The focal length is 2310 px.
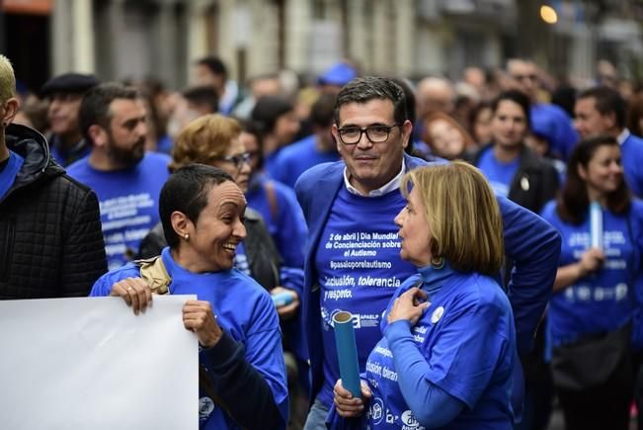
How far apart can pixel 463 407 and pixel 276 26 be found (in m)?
56.2

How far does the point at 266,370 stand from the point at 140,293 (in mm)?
537

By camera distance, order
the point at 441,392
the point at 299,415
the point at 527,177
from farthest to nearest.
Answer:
the point at 527,177 > the point at 299,415 > the point at 441,392

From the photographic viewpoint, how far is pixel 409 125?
9.03 meters

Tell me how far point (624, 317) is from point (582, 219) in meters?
0.65

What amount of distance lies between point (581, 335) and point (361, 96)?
453 centimetres

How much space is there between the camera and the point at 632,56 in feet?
183

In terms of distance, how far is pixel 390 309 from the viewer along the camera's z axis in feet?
24.7

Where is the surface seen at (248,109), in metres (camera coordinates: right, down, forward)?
(-0.81, -1.17, 25.59)

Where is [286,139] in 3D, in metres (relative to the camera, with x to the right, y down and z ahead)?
(-0.30, -0.66, 20.25)

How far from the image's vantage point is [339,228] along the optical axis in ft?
29.3

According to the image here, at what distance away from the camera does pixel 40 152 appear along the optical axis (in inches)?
318

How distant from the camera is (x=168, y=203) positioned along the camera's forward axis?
7864mm

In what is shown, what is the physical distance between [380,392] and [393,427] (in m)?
0.14

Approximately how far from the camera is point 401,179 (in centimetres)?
783

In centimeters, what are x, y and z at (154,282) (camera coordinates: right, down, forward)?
(-55, 22, 757)

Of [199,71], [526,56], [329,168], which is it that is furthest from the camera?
[526,56]

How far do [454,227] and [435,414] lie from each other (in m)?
0.62

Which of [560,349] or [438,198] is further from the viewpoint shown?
[560,349]

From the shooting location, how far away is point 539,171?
48.9 feet

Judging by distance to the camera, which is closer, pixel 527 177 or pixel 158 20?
pixel 527 177

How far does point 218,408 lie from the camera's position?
7.49 metres
